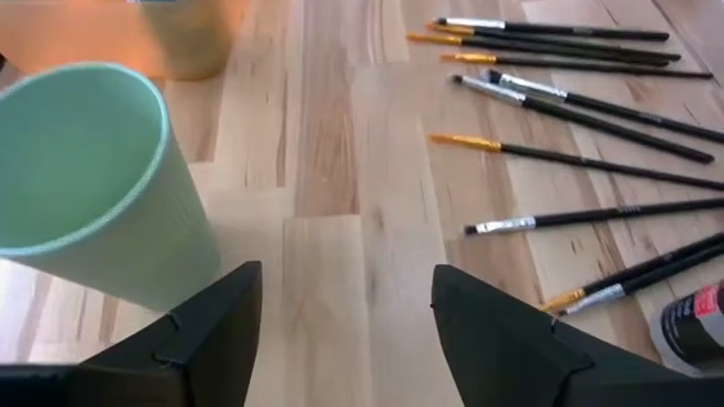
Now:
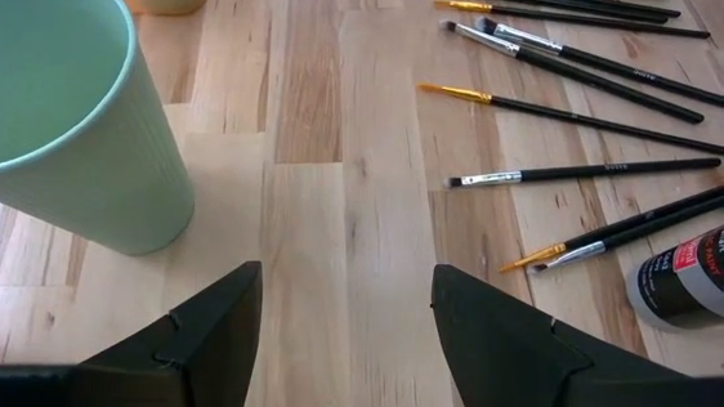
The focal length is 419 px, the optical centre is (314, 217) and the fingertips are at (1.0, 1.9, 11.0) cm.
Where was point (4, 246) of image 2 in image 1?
[40, 306]
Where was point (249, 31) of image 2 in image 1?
[266, 91]
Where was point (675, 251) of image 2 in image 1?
[696, 297]
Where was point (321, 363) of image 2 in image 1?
out of view
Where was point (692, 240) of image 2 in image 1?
[712, 285]
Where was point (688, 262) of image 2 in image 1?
[709, 308]
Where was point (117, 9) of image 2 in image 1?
[152, 95]
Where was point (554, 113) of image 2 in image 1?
[564, 159]
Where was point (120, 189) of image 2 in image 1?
[153, 257]
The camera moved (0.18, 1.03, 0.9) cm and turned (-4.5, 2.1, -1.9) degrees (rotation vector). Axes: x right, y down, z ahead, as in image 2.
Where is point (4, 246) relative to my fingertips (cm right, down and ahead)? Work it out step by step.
Same point in image 1: (40, 306)
Lens distortion: small
Without the rotation = (40, 306) rotated by (4.5, -2.1, 1.9) degrees = (19, 264)
Disparity in y = 264 - 246 = 18 px
Pixels from centre = 264 - 217 = 47 px
Depth = (focal length * move down - pixels from centre * move ahead) / disparity = (419 * 1.03 - 47 * 0.9) / 18 = (431.57 - 42.3) / 18 = 389.27 / 18 = 21.6 cm
Right of the camera ≈ -16.2 cm
Down from the camera ≈ 1.5 cm
Offset = (right, down, depth) - fingertips = (-16.2, 1.5, 21.6) - (1.0, 1.9, 11.0) = (-17.2, -0.4, 10.6) cm
Between the fingers? no
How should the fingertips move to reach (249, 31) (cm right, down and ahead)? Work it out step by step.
Same point in image 1: (266, 91)
Lens distortion: small
Without the rotation = (266, 91) rotated by (4.5, -2.1, 1.9) degrees = (254, 52)
Disparity in y = 52 - 31 = 21 px
Pixels from centre = 52 - 217 = -165 px
Depth = (focal length * move down - pixels from centre * move ahead) / disparity = (419 * 1.03 - (-165) * 0.9) / 21 = (431.57 - (-148.5)) / 21 = 580.07 / 21 = 27.6 cm
Right of the camera = (x - centre x) * depth / focal length = (249 - 314) * 27.6 / 419 = -4.3 cm
Down from the camera = (y - centre y) * depth / focal length = (31 - 217) * 27.6 / 419 = -12.3 cm
Offset = (right, down, depth) - fingertips = (-4.3, -12.3, 27.6) - (1.0, 1.9, 11.0) = (-5.3, -14.2, 16.6) cm
Between the fingers? no
